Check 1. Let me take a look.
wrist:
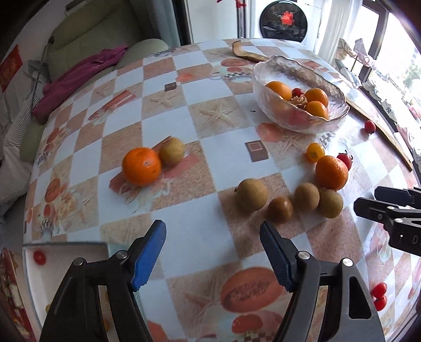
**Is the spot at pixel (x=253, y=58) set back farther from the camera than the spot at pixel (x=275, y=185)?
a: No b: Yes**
b

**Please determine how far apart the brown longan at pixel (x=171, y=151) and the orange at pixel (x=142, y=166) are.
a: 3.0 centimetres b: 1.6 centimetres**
a

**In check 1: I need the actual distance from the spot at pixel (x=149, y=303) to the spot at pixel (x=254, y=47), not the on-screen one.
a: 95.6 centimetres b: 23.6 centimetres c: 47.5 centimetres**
c

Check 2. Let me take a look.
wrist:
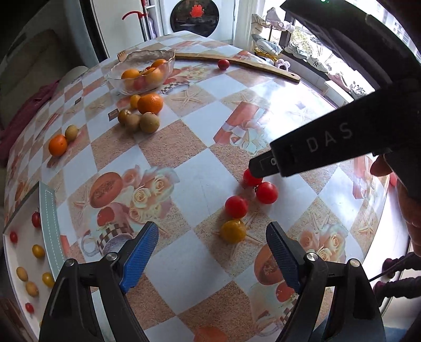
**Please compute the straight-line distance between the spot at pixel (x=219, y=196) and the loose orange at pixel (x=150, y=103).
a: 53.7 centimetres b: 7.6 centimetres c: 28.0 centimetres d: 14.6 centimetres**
d

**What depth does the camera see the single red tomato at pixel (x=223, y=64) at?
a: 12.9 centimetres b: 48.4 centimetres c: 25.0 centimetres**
c

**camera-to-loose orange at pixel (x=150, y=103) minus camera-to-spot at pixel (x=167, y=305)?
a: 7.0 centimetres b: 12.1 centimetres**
a

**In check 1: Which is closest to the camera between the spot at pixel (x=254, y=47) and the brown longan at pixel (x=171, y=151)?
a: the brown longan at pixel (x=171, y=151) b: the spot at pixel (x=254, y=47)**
a

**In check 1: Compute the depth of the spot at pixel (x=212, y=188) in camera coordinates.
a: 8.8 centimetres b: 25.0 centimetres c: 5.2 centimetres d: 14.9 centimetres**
d

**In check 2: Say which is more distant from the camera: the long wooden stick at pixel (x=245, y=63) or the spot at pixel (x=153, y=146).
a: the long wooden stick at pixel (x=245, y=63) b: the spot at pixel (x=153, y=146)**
a

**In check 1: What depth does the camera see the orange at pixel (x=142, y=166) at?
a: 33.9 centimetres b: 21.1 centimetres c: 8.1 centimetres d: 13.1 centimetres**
d

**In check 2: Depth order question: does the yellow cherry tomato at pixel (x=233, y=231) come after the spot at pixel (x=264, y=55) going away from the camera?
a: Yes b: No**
b

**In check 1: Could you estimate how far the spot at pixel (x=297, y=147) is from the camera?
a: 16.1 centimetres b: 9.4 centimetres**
a

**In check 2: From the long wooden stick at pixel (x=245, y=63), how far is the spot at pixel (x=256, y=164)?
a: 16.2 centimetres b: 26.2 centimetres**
b

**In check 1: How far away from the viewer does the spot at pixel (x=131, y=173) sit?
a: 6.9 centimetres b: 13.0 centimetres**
b

